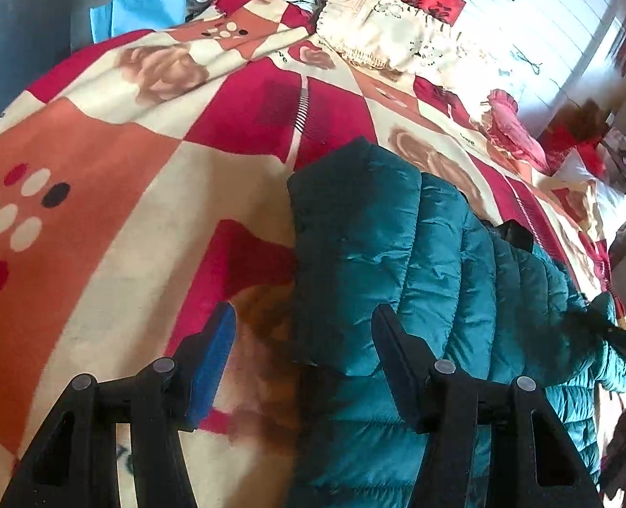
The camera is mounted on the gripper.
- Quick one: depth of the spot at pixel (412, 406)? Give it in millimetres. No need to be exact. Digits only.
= 71
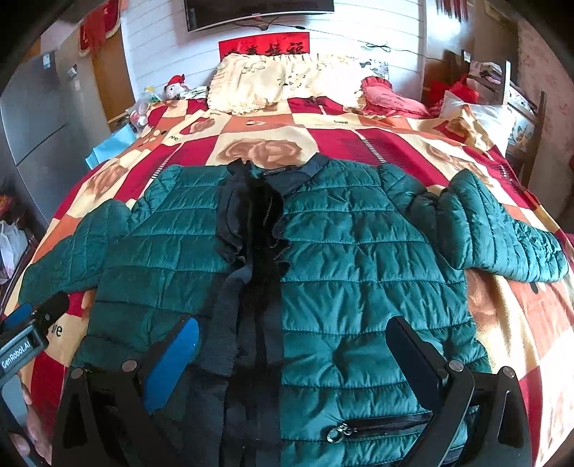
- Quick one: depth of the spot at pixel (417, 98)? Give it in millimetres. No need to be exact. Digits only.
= 880
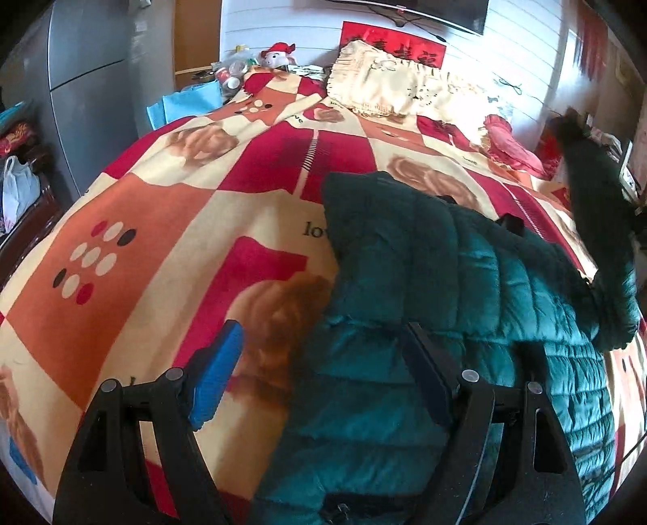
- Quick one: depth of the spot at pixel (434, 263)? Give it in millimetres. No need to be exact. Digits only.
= 203
